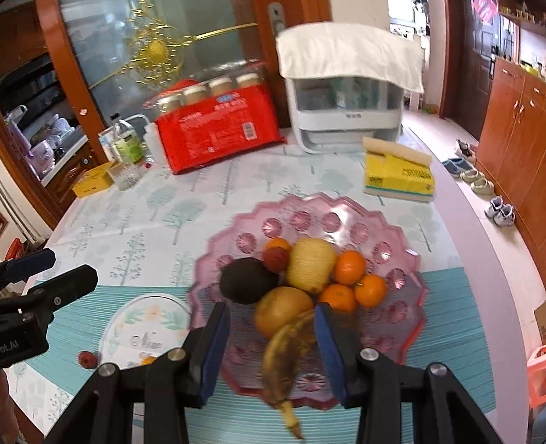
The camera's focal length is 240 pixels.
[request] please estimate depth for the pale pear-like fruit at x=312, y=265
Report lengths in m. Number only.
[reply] 0.27
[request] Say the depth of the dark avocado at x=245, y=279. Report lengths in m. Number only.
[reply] 0.27
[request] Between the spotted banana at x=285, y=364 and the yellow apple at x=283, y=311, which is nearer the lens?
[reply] spotted banana
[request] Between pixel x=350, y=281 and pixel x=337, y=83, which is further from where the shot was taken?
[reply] pixel x=337, y=83
